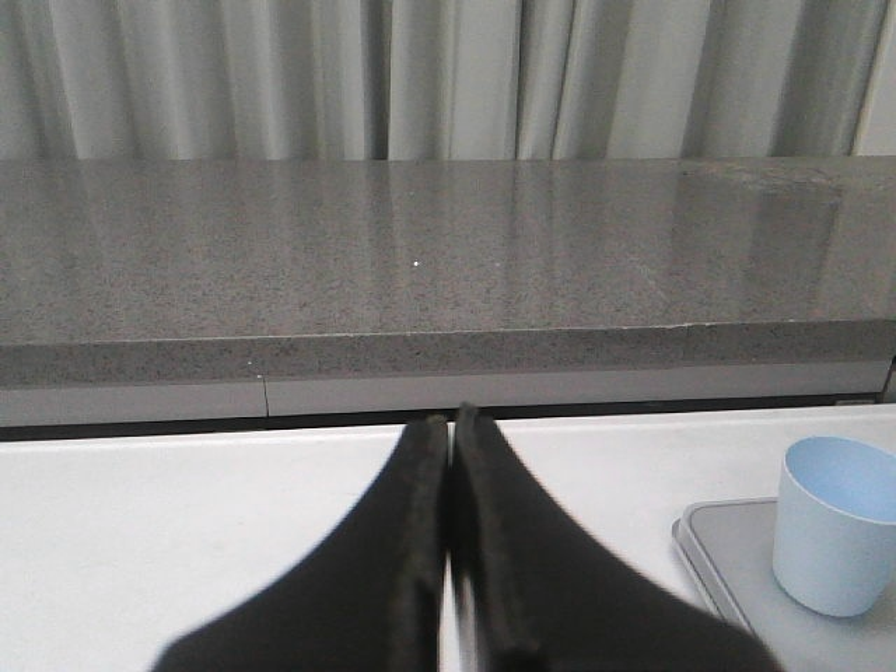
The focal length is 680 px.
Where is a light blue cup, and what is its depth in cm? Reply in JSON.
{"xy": [835, 528], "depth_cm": 36.6}
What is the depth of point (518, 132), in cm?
116.5
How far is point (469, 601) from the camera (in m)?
0.088
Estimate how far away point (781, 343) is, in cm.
62.3
